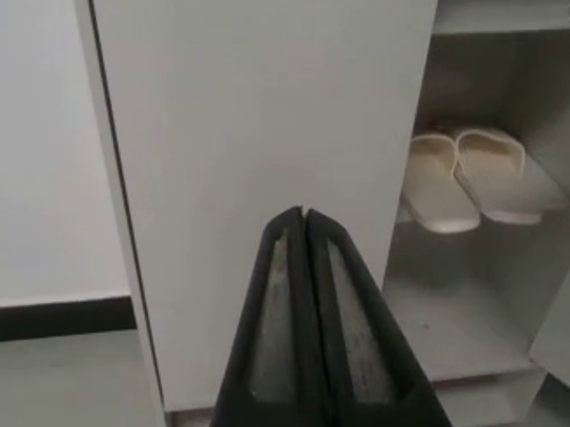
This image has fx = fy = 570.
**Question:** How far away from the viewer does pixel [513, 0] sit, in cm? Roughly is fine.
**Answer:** ~56 cm

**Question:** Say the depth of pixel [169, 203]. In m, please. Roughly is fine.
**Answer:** ~0.47 m

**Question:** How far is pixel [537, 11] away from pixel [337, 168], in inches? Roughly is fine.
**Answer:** ~10 in

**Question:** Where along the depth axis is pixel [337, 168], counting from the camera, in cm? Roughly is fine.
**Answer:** ~49 cm

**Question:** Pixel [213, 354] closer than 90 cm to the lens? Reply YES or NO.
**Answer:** YES

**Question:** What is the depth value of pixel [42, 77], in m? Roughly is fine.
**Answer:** ~0.67 m

